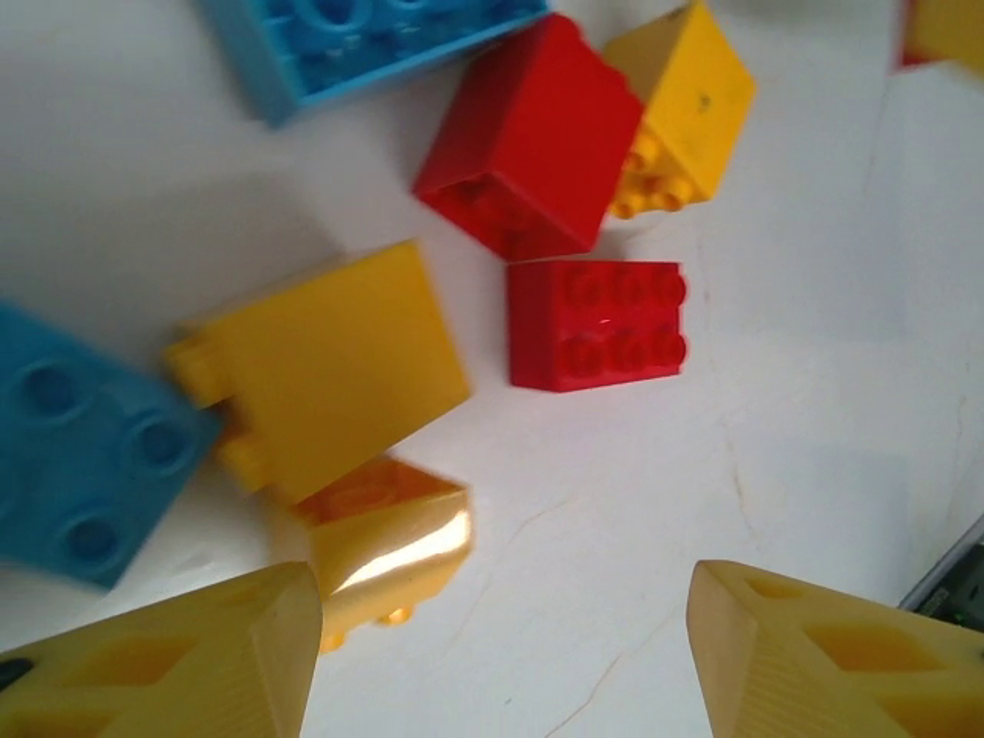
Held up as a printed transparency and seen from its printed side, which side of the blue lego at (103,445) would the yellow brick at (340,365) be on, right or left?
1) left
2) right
2

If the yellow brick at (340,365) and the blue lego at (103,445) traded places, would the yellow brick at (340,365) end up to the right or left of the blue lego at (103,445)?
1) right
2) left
2

